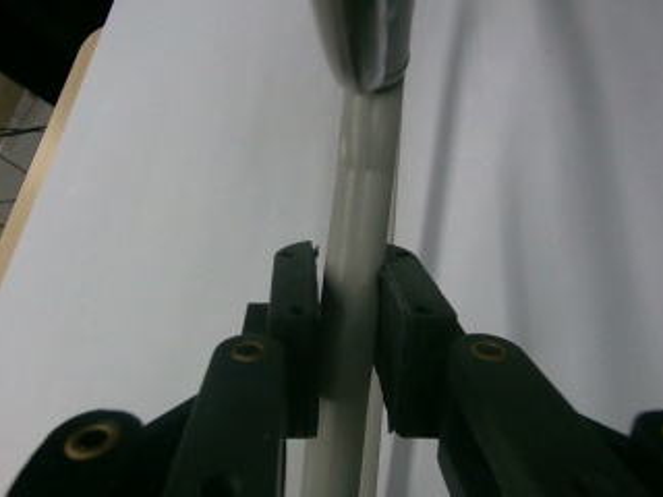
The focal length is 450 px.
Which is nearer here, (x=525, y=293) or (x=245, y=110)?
(x=525, y=293)

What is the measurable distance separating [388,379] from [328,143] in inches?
7.86

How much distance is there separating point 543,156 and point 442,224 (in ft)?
0.17

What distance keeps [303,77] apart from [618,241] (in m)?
0.21

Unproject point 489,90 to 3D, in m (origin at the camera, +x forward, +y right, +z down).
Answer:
(0.226, 0.078, -0.078)

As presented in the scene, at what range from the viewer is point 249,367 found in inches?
2.64

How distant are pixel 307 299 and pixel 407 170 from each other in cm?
16.0

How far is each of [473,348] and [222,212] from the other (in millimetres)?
235

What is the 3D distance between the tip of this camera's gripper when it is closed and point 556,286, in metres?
0.10

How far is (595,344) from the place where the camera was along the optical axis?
163 mm

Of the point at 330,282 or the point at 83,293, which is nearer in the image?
the point at 330,282

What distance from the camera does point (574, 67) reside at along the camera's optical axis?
0.21 meters

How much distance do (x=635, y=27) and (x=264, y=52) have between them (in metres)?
0.23

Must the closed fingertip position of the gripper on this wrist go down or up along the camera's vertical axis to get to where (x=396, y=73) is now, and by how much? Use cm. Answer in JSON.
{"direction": "up", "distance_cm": 4.3}

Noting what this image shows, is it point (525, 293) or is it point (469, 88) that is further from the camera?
point (469, 88)

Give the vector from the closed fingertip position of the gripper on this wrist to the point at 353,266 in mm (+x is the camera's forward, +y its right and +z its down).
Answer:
(-17, 2, -4)

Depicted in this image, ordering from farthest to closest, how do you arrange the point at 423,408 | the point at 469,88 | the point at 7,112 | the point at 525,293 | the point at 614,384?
the point at 7,112
the point at 469,88
the point at 525,293
the point at 614,384
the point at 423,408

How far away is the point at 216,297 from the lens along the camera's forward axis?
0.845ft

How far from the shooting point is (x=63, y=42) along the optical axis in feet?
3.89

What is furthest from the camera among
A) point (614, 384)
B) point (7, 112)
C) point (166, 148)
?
point (7, 112)

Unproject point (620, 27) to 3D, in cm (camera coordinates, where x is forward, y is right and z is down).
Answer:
(20.7, 12.8, -9.8)

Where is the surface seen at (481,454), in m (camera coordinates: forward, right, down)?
(0.056, 0.018, 0.025)

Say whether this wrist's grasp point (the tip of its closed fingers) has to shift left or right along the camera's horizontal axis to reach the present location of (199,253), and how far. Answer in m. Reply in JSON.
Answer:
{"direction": "left", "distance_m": 0.086}

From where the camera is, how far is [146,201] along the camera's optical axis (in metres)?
0.33

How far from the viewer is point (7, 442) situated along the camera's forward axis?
296 millimetres

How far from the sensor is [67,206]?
38.5 cm

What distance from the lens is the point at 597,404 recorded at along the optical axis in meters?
0.16
